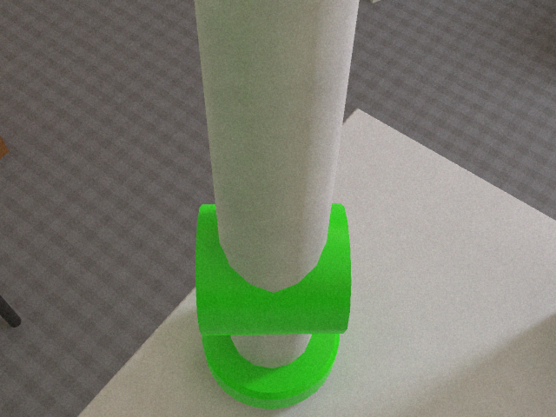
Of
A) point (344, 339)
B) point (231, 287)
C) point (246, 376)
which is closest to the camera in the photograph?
point (231, 287)

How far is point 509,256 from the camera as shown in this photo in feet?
1.861

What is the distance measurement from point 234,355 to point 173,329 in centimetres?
7.2

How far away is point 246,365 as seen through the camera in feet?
1.561

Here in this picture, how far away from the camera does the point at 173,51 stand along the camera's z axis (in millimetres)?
1981

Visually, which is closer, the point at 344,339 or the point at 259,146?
the point at 259,146

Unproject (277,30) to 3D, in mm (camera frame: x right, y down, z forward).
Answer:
(0, -61, 219)

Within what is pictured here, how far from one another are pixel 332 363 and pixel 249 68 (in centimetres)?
30.4

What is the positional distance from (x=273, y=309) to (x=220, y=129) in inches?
5.26

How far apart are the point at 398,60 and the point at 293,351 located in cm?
166.4

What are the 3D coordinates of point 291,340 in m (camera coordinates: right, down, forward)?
(0.009, 0.090, 0.434)

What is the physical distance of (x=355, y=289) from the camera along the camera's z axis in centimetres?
54.8

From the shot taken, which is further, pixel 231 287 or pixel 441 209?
pixel 441 209

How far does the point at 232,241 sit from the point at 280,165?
0.253ft

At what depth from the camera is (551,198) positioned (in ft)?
5.641

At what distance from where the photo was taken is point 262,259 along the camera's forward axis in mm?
337

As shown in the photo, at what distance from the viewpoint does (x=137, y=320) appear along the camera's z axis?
1517mm

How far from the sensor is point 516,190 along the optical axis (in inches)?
68.14

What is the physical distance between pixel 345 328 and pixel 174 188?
1.377m

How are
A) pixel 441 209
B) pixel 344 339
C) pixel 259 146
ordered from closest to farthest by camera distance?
pixel 259 146, pixel 344 339, pixel 441 209

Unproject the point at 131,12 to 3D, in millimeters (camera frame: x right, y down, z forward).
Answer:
(-477, -638, 2069)

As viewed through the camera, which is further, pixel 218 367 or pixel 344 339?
pixel 344 339

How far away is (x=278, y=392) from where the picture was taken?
46.6 centimetres
